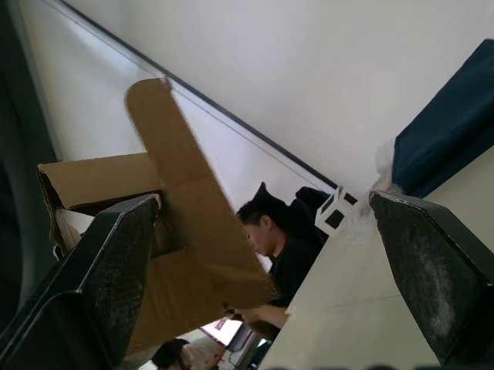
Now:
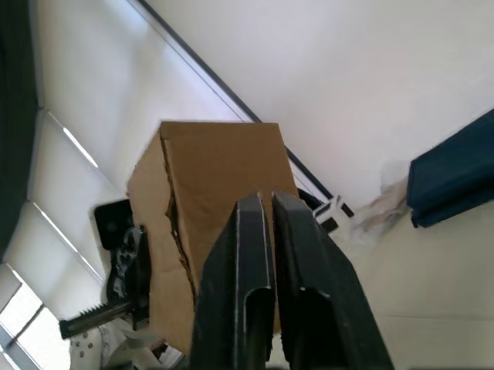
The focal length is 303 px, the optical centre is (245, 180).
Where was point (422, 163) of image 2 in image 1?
[406, 138]
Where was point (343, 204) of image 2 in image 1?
[346, 194]
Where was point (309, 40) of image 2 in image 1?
[281, 44]
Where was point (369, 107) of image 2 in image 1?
[353, 94]
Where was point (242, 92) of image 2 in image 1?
[232, 107]
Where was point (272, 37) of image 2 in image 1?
[247, 50]
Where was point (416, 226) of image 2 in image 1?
hidden
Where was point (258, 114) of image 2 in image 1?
[252, 124]
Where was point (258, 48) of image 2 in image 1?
[236, 63]
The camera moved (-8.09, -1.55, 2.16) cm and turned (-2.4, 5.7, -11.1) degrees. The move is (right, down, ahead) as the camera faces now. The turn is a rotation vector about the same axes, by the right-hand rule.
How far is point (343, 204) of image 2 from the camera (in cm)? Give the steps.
Match in image 1: (346, 194)
Lens distortion: small
With the camera's turn undone = (346, 194) rotated by (2.4, -5.7, 11.1) degrees = (310, 197)
Parallax in x = 310 - 343 = -33 px
Pixels from centre = 310 - 245 = 65 px
Depth = (focal length * move right - pixels from centre * move ahead) / parallax = (303 * (-8.09) - 65 * 2.16) / (-33) = (-2451.27 - 140.4) / (-33) = -2591.67 / (-33) = 78.5 cm
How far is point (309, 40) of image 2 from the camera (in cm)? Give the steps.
Match in image 1: (281, 44)
Lens distortion: small
With the camera's turn undone = (281, 44) rotated by (2.4, -5.7, 11.1) degrees = (278, 37)
Parallax in x = 278 - 309 = -31 px
Pixels from centre = 278 - 245 = 33 px
Depth = (focal length * move right - pixels from centre * move ahead) / parallax = (303 * (-8.09) - 33 * 2.16) / (-31) = (-2451.27 - 71.28) / (-31) = -2522.55 / (-31) = 81.4 cm
